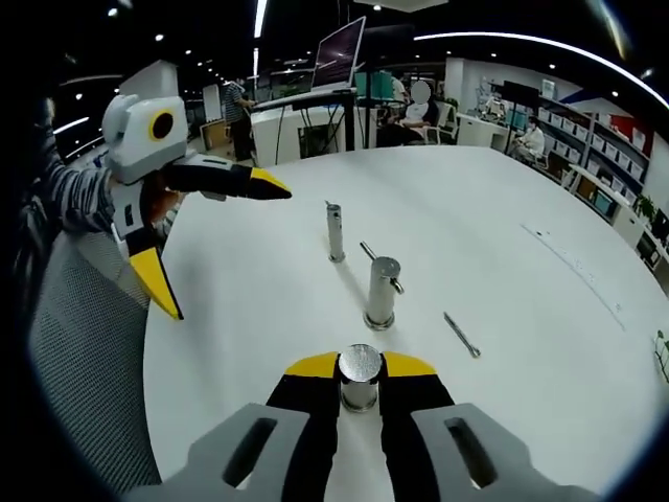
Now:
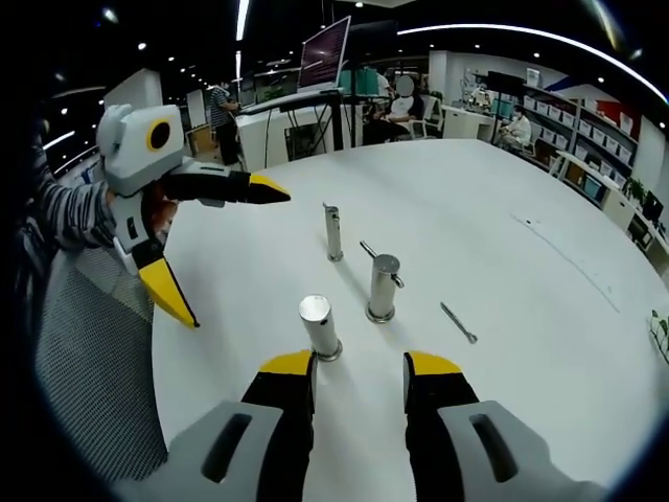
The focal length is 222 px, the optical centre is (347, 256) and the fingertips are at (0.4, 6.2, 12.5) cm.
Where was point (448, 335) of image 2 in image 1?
[449, 347]
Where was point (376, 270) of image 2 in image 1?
[375, 273]
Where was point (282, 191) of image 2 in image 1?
[283, 188]
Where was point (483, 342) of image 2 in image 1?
[486, 356]
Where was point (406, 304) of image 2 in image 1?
[405, 312]
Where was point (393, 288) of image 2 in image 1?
[392, 293]
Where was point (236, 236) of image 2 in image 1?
[238, 231]
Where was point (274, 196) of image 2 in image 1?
[275, 192]
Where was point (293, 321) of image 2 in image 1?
[288, 322]
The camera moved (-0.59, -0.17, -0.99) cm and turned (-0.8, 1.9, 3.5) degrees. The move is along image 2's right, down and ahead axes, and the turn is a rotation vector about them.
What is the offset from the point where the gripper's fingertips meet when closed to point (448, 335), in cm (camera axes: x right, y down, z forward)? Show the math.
Same point in image 1: (449, 347)
Lens distortion: too large to triangulate
Depth by eye ≈ 17.4 cm
Right of the camera ≈ 8.9 cm
Down from the camera ≈ 7.0 cm
From the fingertips = (right, down, depth) − fingertips = (8.9, 7.0, 17.4) − (0.4, 6.2, 12.5) = (8.5, 0.8, 4.9) cm
Between the fingers? no
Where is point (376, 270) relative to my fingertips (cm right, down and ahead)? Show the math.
Same point in image 1: (375, 273)
Lens distortion: small
With the camera's turn undone = (375, 273) rotated by (0.8, -1.9, -3.5) degrees = (368, 268)
Parallax in x = 368 − 376 = -8 px, too small to triangulate
Depth by eye ≈ 15.2 cm
Right of the camera = (x − centre x) × depth / focal length = (376 − 347) × 15.2 / 222 = 2.0 cm
Down from the camera = (y − centre y) × depth / focal length = (270 − 256) × 15.2 / 222 = 1.0 cm
From the fingertips = (right, down, depth) − fingertips = (2.0, 1.0, 15.2) − (0.4, 6.2, 12.5) = (1.6, -5.2, 2.7) cm
Between the fingers? no
